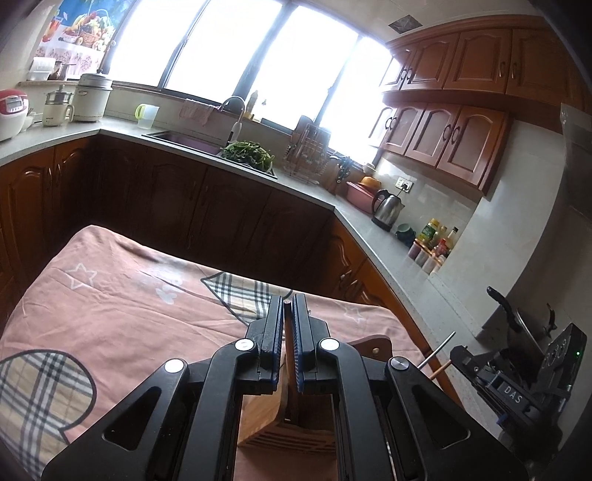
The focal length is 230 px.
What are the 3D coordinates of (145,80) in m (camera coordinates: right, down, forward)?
(-1.156, -1.348, 1.266)

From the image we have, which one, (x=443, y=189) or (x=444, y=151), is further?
(x=443, y=189)

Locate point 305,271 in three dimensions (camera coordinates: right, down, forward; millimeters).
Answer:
(120, 169, 1328)

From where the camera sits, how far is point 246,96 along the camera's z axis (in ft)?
4.88

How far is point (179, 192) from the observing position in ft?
3.57

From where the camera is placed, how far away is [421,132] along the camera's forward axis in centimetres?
103.6

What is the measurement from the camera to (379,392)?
61 mm

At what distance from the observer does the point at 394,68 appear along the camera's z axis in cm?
119.7

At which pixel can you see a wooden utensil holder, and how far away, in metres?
[265,418], 0.147 metres

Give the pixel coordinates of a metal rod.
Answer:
(438,349)

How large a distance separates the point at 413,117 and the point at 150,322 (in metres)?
1.61

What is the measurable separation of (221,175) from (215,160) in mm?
83

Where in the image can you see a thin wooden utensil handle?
[287, 335]

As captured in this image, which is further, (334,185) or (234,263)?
(334,185)

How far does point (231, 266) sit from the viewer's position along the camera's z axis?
4.440 feet

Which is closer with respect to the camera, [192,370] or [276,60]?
[192,370]

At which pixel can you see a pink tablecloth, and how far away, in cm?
(122, 307), 26.5 cm

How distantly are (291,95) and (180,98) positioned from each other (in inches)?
33.78

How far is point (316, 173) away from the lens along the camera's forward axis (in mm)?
1527

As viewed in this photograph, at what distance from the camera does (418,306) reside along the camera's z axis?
58.4 centimetres

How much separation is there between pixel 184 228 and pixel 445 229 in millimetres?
1461
